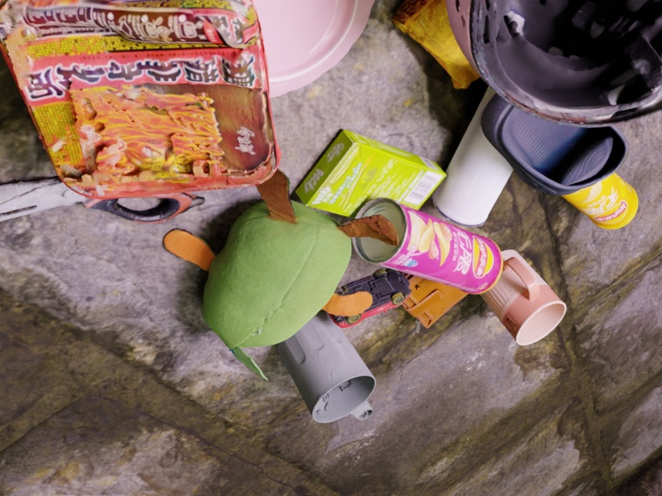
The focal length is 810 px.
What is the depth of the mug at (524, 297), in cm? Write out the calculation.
Edge pixels: (501, 251), (561, 320)
True size across the line of sight ≈ 12.3 cm
Size in pixels = √((561 - 501)² + (320 - 251)²) = 91 px
Depth = focal length · true size / size in pixels = 810 · 12.3 / 91 = 109.5 cm
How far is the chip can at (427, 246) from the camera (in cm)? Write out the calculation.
Edge pixels: (354, 216), (502, 265)
True size across the line of sight ≈ 17.2 cm
Size in pixels = √((502 - 354)² + (265 - 216)²) = 156 px
Depth = focal length · true size / size in pixels = 810 · 17.2 / 156 = 89.3 cm
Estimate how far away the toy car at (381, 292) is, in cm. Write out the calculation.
Edge pixels: (330, 316), (409, 283)
True size across the line of sight ≈ 10.2 cm
Size in pixels = √((409 - 330)² + (316 - 283)²) = 86 px
Depth = focal length · true size / size in pixels = 810 · 10.2 / 86 = 96.1 cm
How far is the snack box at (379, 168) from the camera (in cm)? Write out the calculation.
Edge pixels: (315, 162), (424, 202)
True size across the line of sight ≈ 12.1 cm
Size in pixels = √((424 - 315)² + (202 - 162)²) = 116 px
Depth = focal length · true size / size in pixels = 810 · 12.1 / 116 = 84.5 cm
